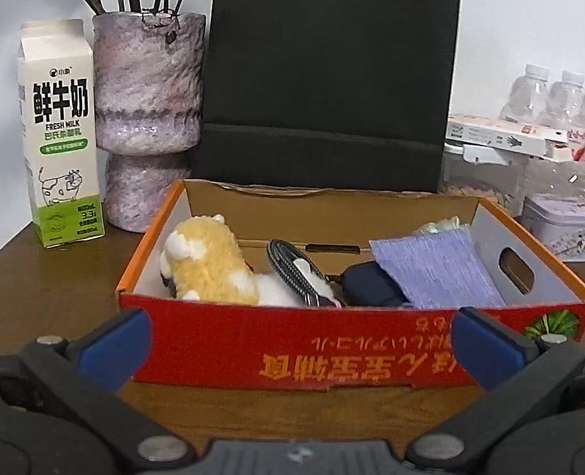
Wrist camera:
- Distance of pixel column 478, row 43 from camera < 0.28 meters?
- No
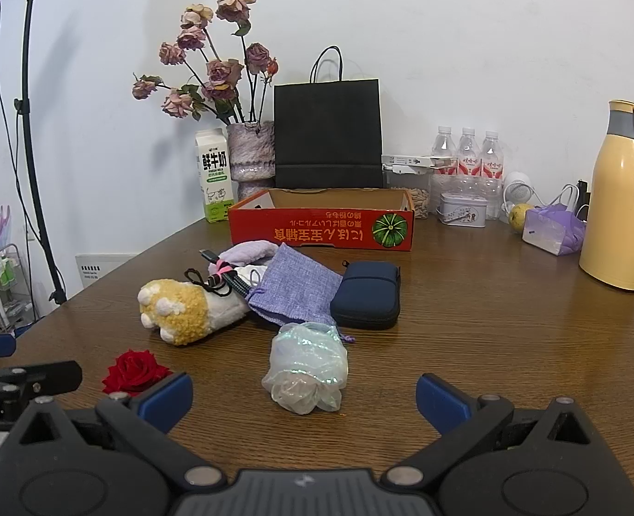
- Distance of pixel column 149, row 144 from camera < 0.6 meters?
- No
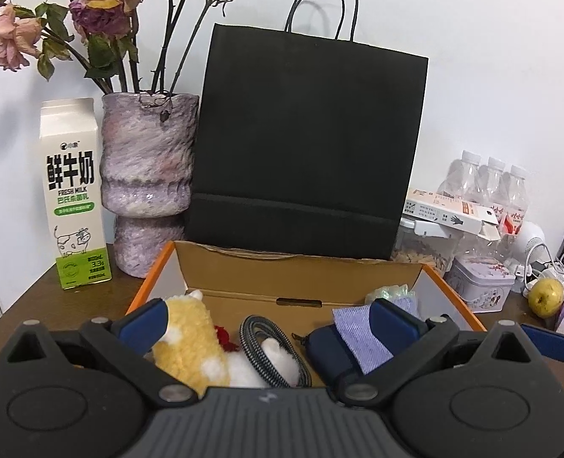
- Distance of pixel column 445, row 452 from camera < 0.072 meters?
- Yes
